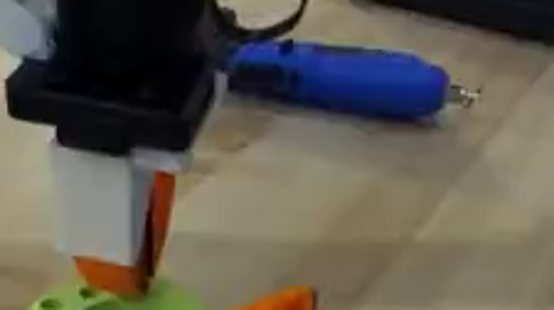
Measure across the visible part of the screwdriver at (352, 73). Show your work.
Real size ≈ 4.4 cm
Edge pixels: (348, 111), (356, 47)
Size in pixels = √((356 - 348)² + (111 - 47)²) = 64 px
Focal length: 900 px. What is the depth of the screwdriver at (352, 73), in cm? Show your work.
Distance from the camera = focal length × real size / size in pixels = 900 × 4.4 / 64 = 61.9 cm
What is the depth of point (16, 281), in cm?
46.8
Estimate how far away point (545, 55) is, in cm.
76.0
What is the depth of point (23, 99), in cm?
31.9
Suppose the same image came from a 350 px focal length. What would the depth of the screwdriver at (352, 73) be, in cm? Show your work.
Distance from the camera = focal length × real size / size in pixels = 350 × 4.4 / 64 = 24.1 cm
